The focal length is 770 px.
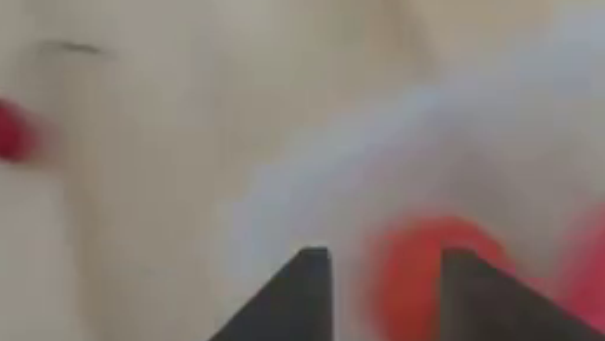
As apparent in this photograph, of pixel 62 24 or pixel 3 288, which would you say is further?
pixel 62 24

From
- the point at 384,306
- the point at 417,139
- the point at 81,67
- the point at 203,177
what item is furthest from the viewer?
the point at 81,67

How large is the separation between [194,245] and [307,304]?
173 mm

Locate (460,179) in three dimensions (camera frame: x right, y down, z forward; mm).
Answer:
(49, 3, 234)

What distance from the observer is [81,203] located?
0.897 ft

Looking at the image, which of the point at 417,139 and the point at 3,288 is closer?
the point at 417,139

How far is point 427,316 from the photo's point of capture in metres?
0.19

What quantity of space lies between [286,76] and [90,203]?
0.08 m

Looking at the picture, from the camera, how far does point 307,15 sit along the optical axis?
0.883 feet

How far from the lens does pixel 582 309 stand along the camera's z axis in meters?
0.17

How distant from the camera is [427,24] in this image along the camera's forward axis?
0.25m

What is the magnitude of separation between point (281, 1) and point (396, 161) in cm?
7.6

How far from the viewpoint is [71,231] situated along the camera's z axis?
0.890 feet

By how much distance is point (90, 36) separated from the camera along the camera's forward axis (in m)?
0.30

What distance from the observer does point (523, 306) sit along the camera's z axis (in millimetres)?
84

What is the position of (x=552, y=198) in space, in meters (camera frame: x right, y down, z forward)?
(0.074, 0.008, 0.223)

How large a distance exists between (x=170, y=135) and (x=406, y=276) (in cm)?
11.3

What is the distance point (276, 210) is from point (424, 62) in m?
0.07

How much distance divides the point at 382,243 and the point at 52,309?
125 mm

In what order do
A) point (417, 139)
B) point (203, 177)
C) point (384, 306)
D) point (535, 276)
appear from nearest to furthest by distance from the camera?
point (384, 306) < point (535, 276) < point (417, 139) < point (203, 177)

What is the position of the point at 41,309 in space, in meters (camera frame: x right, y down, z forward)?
(-0.089, 0.047, 0.265)

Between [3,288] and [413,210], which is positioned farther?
[3,288]

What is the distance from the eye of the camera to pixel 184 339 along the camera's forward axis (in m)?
0.25
